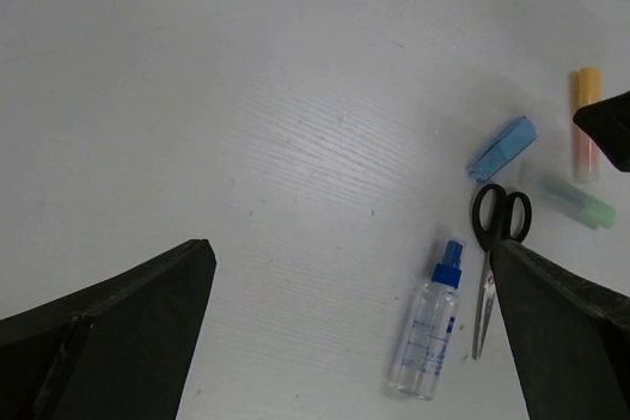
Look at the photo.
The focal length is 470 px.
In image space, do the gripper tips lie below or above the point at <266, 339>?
Above.
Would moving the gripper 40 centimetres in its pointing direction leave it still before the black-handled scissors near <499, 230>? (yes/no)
No.
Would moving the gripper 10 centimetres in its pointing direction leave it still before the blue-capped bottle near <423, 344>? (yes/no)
No.
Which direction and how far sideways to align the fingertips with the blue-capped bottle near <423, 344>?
4.8 centimetres right.
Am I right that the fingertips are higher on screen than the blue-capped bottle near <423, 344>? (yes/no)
Yes.
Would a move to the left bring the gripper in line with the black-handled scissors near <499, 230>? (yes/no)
No.
